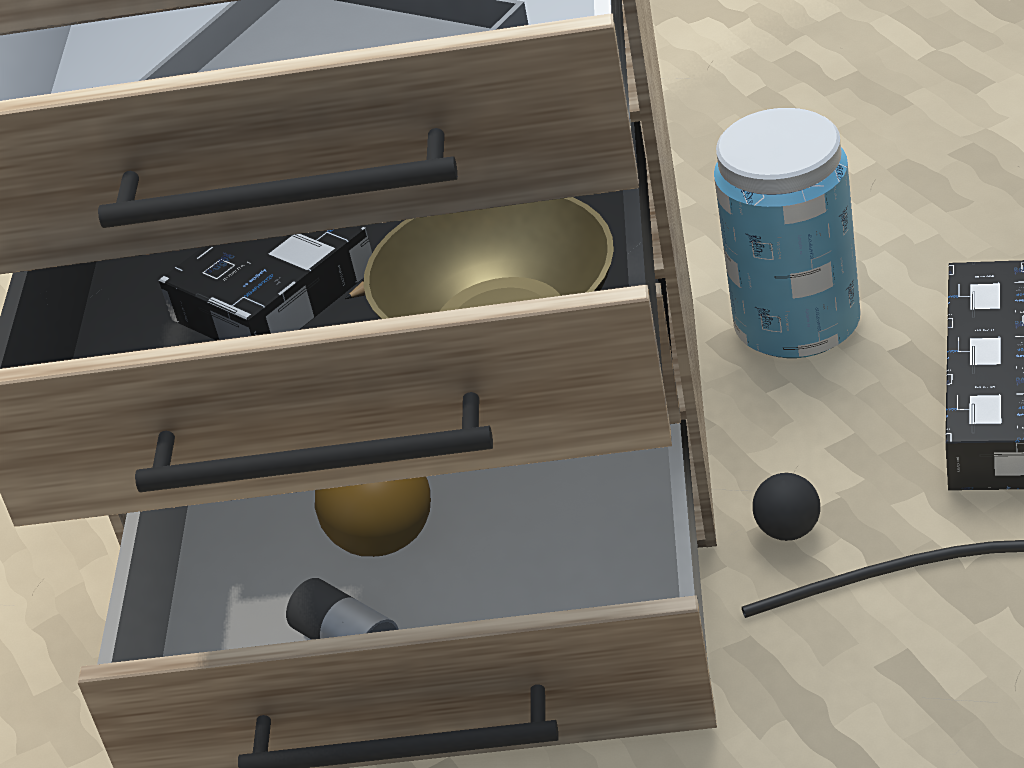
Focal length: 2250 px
viewer distance to the box at x=265, y=282 ... 1.20 meters
the bowl at x=489, y=258 depth (from camera) ... 1.21 meters
direct distance the bowl at x=489, y=258–the box at x=265, y=282 ... 0.12 meters
straight-line distance the battery at x=331, y=612 to the ball at x=786, y=506 ... 0.27 meters
the spot at pixel x=653, y=727-the spot at pixel x=486, y=315 closer to camera ... The spot at pixel x=486, y=315
